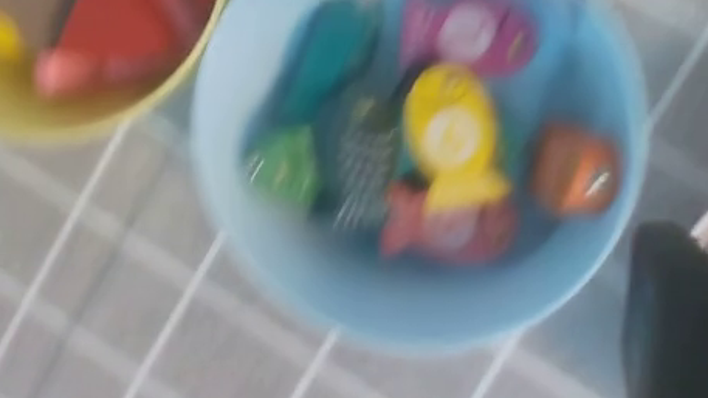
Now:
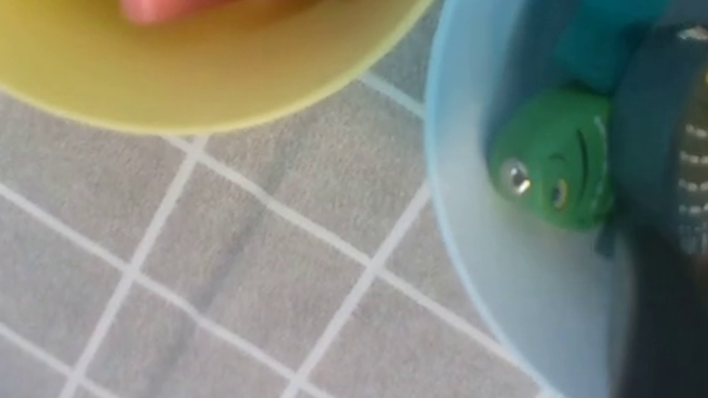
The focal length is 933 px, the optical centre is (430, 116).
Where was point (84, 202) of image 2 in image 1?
[2, 244]
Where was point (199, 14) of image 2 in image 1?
[87, 90]
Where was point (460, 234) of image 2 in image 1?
[221, 198]
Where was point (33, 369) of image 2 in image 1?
out of view
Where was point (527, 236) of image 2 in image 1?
[270, 214]
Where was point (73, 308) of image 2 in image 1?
out of view
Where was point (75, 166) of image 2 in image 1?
[0, 218]
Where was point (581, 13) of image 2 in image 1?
[300, 79]
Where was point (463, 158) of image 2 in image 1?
[228, 157]
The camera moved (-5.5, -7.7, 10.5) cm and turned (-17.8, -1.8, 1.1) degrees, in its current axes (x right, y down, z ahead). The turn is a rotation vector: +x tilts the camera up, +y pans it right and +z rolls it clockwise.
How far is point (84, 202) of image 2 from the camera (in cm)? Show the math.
Same point in image 1: (2, 244)
Lens distortion: small
Corrected for the turn = (2, 244) rotated by (17.8, 1.8, -1.1) degrees = (35, -40)
Parallax in y = -40 - 202 = -242 px
Pixels from centre = -40 - 116 = -156 px
Depth = (focal length * move down - pixels from centre * move ahead) / parallax = (933 * (-7.7) - (-156) * 10.5) / (-242) = (-7184.1 - (-1638)) / (-242) = -5546.1 / (-242) = 22.9 cm
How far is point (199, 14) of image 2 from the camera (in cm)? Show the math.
Same point in image 1: (87, 90)
Lens distortion: small
Corrected for the turn = (87, 90) rotated by (17.8, 1.8, -1.1) degrees = (98, -204)
Parallax in y = -204 - 14 = -218 px
Pixels from centre = -204 - 116 = -320 px
Depth = (focal length * move down - pixels from centre * move ahead) / parallax = (933 * (-7.7) - (-320) * 10.5) / (-218) = (-7184.1 - (-3360)) / (-218) = -3824.1 / (-218) = 17.5 cm
